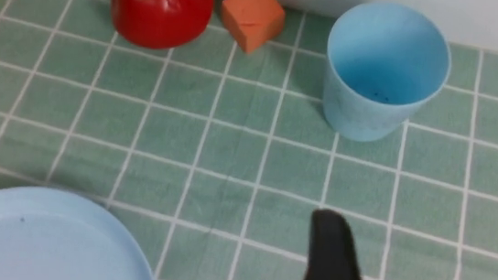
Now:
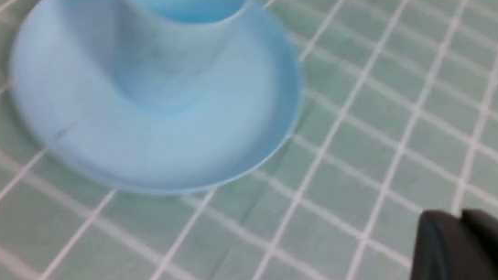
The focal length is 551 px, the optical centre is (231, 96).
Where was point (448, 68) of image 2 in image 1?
[333, 180]
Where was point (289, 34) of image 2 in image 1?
[147, 209]
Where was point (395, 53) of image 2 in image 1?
[271, 184]
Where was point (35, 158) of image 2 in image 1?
out of view
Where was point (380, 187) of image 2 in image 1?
out of view
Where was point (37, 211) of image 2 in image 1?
out of view
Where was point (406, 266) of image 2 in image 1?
out of view
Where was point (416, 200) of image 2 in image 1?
out of view
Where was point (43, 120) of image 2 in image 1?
out of view
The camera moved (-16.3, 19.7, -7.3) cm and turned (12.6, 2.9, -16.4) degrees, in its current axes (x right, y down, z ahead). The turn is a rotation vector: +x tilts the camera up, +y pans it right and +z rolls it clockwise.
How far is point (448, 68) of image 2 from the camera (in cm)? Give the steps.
Match in image 1: (333, 180)
Lens distortion: small
Corrected for the turn = (333, 180) rotated by (-12.6, -2.9, 16.4) degrees = (263, 331)
Disparity in y = 331 - 68 = 263 px
Pixels from centre = 331 - 96 = 235 px
Depth = (focal length * move down - pixels from centre * move ahead) / disparity = (551 * 19.7 - 235 * (-7.3)) / 263 = (10854.7 - (-1715.5)) / 263 = 12570.2 / 263 = 47.8 cm
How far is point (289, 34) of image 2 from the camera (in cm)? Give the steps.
Match in image 1: (147, 209)
Lens distortion: small
Corrected for the turn = (147, 209) rotated by (-12.6, -2.9, 16.4) degrees = (63, 308)
Disparity in y = 308 - 34 = 274 px
Pixels from centre = 308 - 96 = 212 px
Depth = (focal length * move down - pixels from centre * move ahead) / disparity = (551 * 19.7 - 212 * (-7.3)) / 274 = (10854.7 - (-1547.6)) / 274 = 12402.3 / 274 = 45.3 cm
